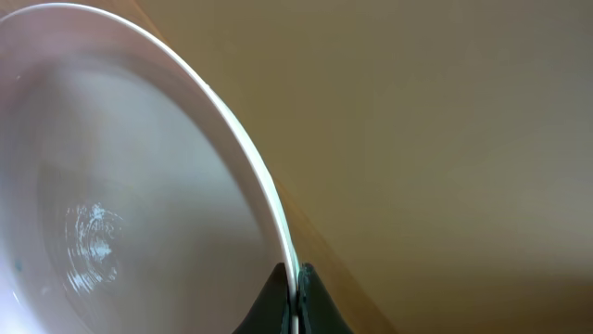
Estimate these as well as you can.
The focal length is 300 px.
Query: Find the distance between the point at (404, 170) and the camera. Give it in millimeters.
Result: About 597 millimeters from the camera.
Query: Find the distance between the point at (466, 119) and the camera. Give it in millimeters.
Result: About 518 millimeters from the camera.
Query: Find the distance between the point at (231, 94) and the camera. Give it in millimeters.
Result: About 591 millimeters from the camera.
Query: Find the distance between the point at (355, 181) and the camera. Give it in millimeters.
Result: About 634 millimeters from the camera.
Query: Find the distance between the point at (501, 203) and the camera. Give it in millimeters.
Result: About 586 millimeters from the camera.
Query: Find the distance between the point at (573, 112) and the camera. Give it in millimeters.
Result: About 471 millimeters from the camera.
